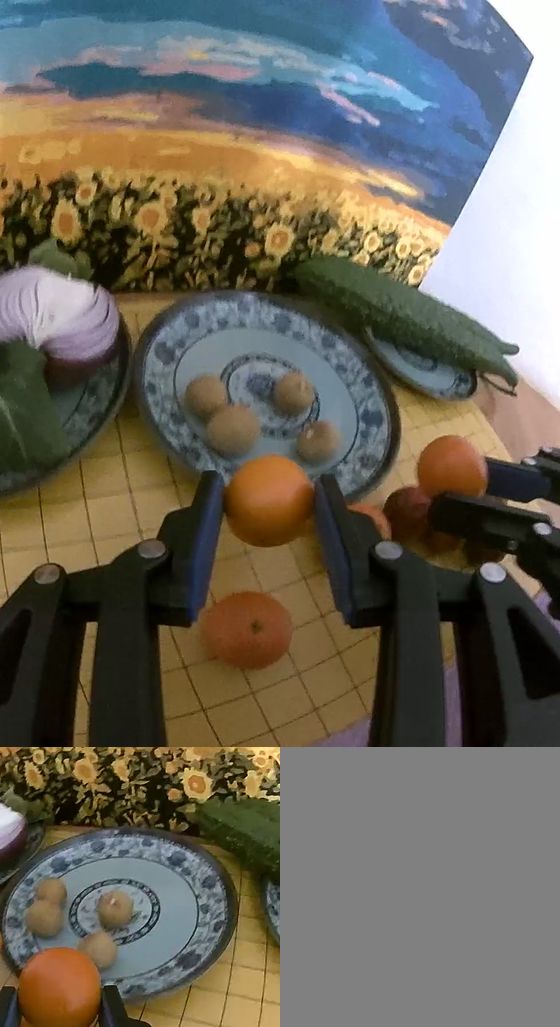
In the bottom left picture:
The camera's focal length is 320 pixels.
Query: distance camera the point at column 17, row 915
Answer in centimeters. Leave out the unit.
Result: 22.6
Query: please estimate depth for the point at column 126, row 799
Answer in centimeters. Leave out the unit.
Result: 31.1
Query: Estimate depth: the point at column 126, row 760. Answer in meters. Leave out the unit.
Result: 0.283
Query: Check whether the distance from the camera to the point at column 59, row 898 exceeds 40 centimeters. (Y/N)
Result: N
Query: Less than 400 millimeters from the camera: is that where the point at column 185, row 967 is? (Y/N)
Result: Y
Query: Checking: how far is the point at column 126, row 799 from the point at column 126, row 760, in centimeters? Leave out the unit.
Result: 4.3
